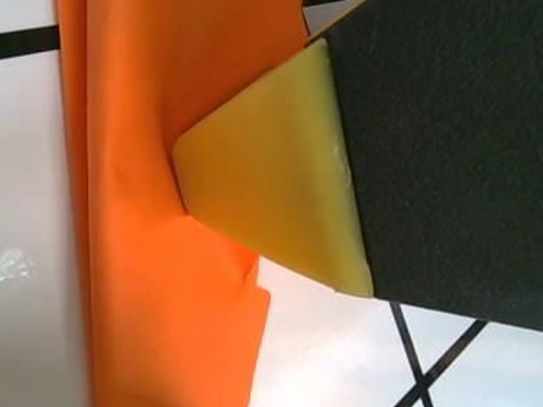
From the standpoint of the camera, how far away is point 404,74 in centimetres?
7.1

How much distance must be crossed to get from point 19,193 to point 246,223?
0.04 metres

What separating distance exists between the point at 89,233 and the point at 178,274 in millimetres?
18

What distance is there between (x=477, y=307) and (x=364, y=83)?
33 mm

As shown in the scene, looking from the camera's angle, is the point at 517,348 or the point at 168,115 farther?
the point at 517,348

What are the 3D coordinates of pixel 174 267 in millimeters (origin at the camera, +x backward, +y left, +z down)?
(-99, 17, 11)

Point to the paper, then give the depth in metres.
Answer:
[161,113], 0.100 metres

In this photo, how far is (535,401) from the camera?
19.2 centimetres

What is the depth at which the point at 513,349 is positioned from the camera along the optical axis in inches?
7.36

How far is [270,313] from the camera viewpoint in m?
0.12

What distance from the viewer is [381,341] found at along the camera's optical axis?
140 mm

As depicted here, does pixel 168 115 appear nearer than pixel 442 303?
No

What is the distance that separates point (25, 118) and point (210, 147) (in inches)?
1.15

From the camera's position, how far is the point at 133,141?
9.4 cm

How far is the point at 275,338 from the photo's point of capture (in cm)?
11.6

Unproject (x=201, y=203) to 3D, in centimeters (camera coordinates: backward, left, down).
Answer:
(-9.9, 1.2, 0.0)

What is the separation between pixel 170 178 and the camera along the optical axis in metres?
0.10

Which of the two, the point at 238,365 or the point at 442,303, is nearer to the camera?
the point at 442,303
